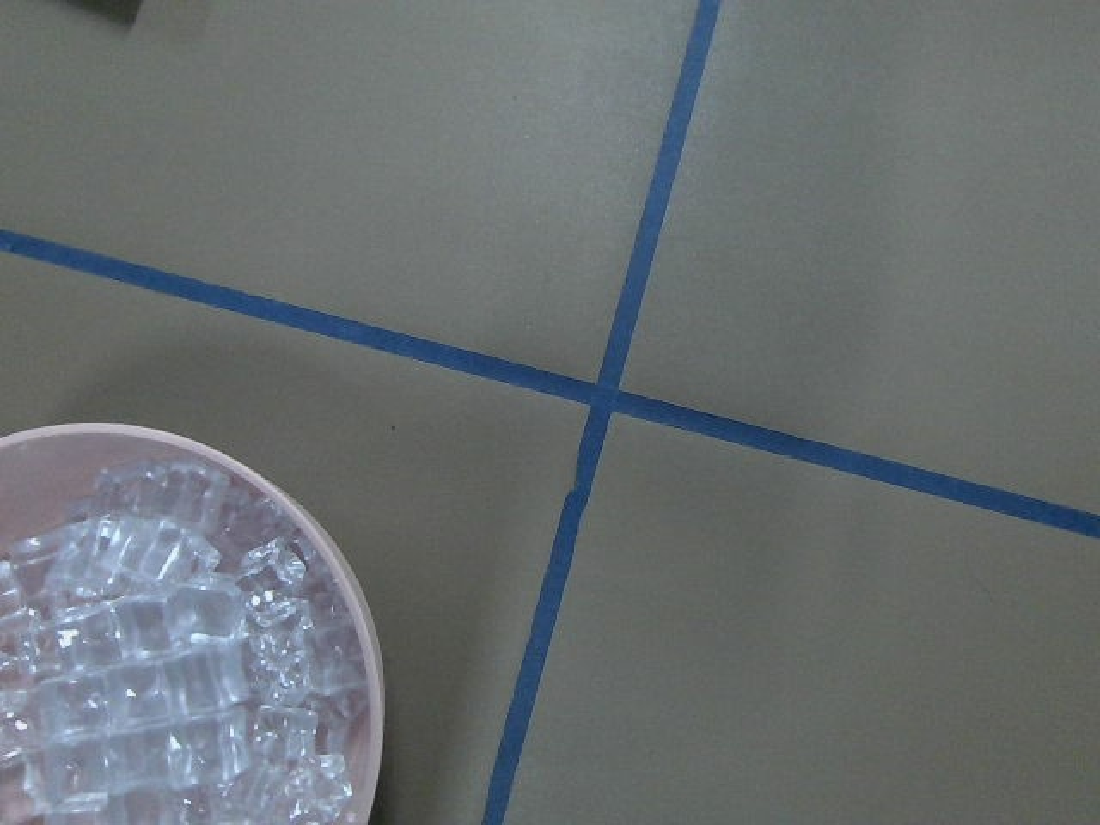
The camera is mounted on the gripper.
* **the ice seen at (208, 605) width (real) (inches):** 1.1
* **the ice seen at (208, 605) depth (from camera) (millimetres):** 299
